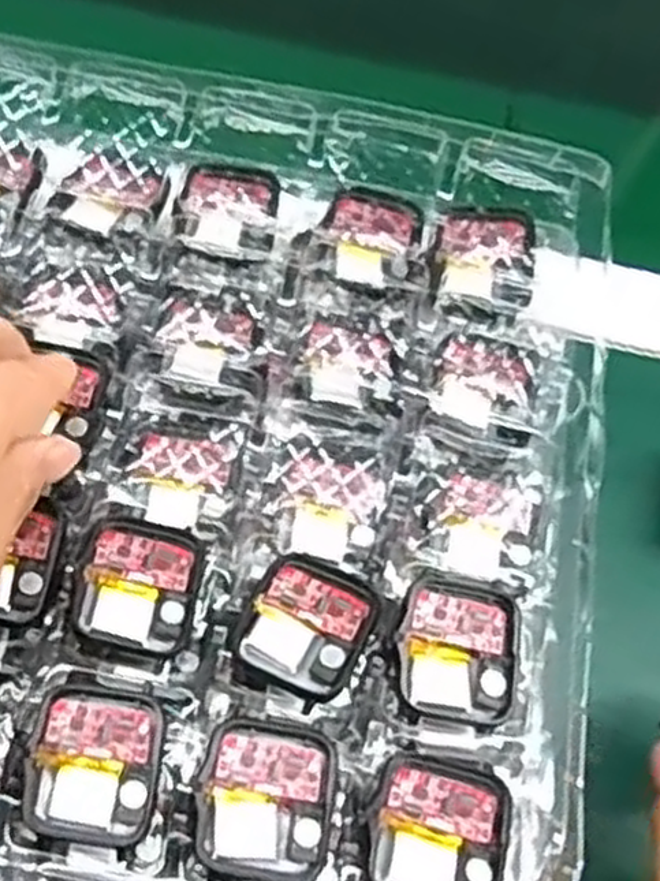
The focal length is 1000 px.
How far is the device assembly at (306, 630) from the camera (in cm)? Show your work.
Opposite edges: (333, 568), (279, 687)
True span ≈ 4.1 cm
Span in the image = √((333 - 279)² + (687 - 568)²) = 131 px
Depth = focal length × true span / span in the image = 1000 × 4.1 / 131 = 31.3 cm
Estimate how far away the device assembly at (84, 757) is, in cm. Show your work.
Opposite edges: (93, 688), (93, 846)
True span ≈ 4.5 cm
Span in the image = 846 - 688 = 158 px
Depth = focal length × true span / span in the image = 1000 × 4.5 / 158 = 28.5 cm
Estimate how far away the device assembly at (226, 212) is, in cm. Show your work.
Opposite edges: (174, 212), (277, 212)
True span ≈ 3.9 cm
Span in the image = 277 - 174 = 103 px
Depth = focal length × true span / span in the image = 1000 × 3.9 / 103 = 37.9 cm
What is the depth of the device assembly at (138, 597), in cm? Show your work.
Opposite edges: (152, 525), (122, 650)
True span ≈ 4.0 cm
Span in the image = √((152 - 122)² + (650 - 525)²) = 129 px
Depth = focal length × true span / span in the image = 1000 × 4.0 / 129 = 31.0 cm
